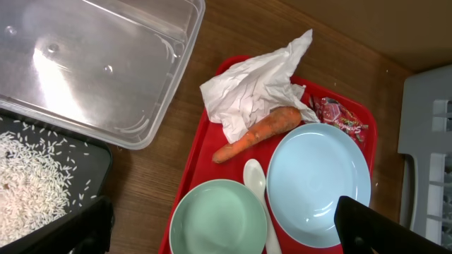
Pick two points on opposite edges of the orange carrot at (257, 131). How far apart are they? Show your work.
Physical span ~ 13.2 cm
Opposite edges: (217, 151), (299, 111)
Span in the image = sqrt((299 - 217)**2 + (151 - 111)**2) = 91 px
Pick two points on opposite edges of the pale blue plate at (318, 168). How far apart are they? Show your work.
Physical span ~ 18.2 cm
Opposite edges: (282, 228), (350, 138)
Span in the image = sqrt((350 - 282)**2 + (228 - 138)**2) = 113 px
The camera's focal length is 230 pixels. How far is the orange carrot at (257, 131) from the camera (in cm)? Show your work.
Depth = focal length * physical span / span in the image = 230 * 13.2 / 91 = 33.4 cm
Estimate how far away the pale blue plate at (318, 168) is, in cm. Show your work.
Depth = focal length * physical span / span in the image = 230 * 18.2 / 113 = 37.0 cm
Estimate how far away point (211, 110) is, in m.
0.314
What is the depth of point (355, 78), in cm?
42.3
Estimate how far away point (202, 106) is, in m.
0.339
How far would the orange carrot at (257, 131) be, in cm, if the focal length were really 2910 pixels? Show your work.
Depth = focal length * physical span / span in the image = 2910 * 13.2 / 91 = 422.1 cm
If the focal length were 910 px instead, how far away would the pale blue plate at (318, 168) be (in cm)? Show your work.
Depth = focal length * physical span / span in the image = 910 * 18.2 / 113 = 146.6 cm
